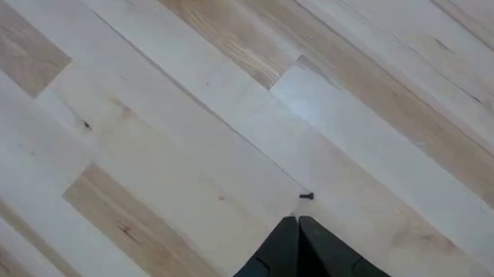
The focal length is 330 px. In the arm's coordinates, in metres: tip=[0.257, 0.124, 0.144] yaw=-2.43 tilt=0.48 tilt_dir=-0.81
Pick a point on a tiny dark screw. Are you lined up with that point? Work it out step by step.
Tiny dark screw: pixel (304, 196)
Going straight down, the gripper lands at: (287, 222)
Offset right in the picture ≈ 0.014 m
Offset up in the picture ≈ 0.021 m
Picture right, in the arm's axes = (cos(yaw), sin(yaw)) = (cos(-2.43), sin(-2.43)) = (-0.757, -0.653)
Picture up, in the arm's axes = (-sin(yaw), cos(yaw)) = (0.653, -0.757)
Move = offset right × picture right + offset up × picture up = 0.014 × (-0.757, -0.653) + 0.021 × (0.653, -0.757) = (0.003, -0.025) m
New position = tip + move = (0.257, 0.124) + (0.003, -0.025) = (0.260, 0.099) m
Distance to move = √(0.003² + (-0.025)²) = 0.025 m
Lined up (within 0.02 m)? 0.025 ≥ 0.02, so no
